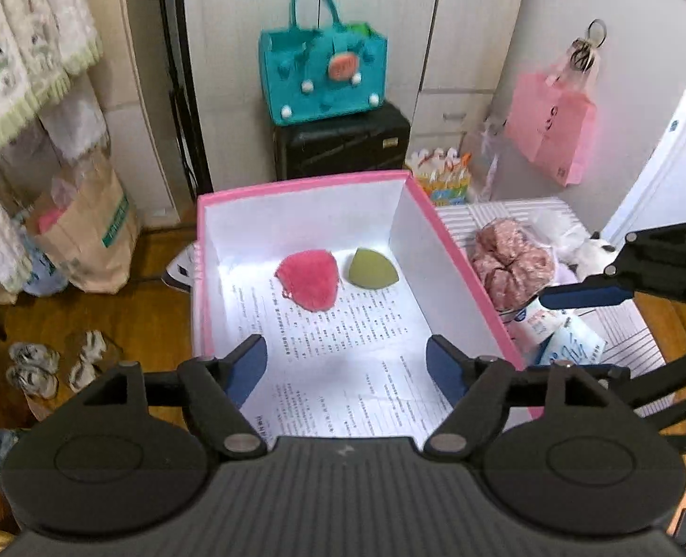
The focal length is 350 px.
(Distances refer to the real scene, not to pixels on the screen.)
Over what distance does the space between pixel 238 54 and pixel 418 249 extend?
76.1 centimetres

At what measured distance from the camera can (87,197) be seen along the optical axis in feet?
2.421

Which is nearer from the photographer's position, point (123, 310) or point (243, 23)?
point (243, 23)

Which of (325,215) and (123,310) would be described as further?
(123,310)

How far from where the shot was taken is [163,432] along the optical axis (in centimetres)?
6.0

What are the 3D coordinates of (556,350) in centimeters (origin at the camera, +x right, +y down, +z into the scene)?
(23.8, 8.4, 33.5)

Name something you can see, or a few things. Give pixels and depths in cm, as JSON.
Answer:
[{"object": "pink box", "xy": [462, 256], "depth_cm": 27.9}, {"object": "pink scrunchie", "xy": [512, 263], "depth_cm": 36.5}, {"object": "pink puff", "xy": [309, 278], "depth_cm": 34.6}]

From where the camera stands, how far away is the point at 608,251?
364 mm

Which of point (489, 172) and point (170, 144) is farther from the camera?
point (489, 172)

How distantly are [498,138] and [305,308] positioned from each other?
1124 millimetres

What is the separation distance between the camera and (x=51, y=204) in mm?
722

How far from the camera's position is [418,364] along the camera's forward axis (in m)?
0.334

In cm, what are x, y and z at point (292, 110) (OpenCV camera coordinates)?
(-12.1, -39.8, 76.6)

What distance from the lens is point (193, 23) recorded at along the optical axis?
630 mm

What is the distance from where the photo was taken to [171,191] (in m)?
1.147

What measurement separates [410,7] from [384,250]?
82.2 centimetres

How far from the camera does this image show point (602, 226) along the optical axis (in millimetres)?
813

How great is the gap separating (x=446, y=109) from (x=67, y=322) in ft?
5.165
